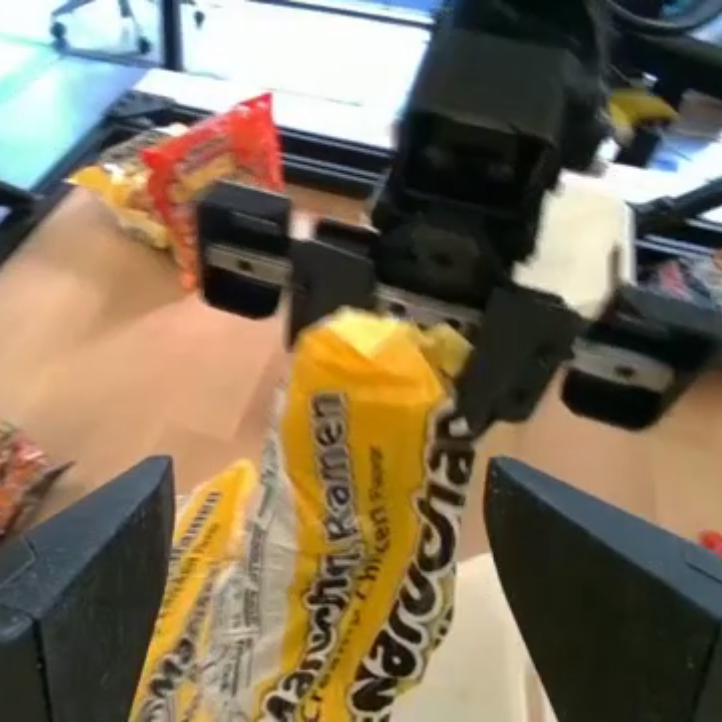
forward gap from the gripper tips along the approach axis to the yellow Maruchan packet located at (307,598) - 0.031 metres
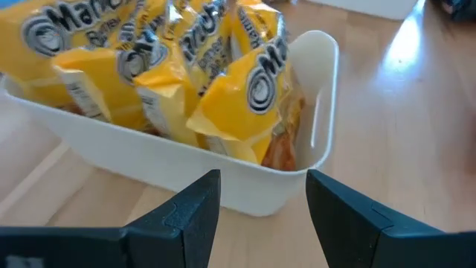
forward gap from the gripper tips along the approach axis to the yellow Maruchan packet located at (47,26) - 0.049 metres
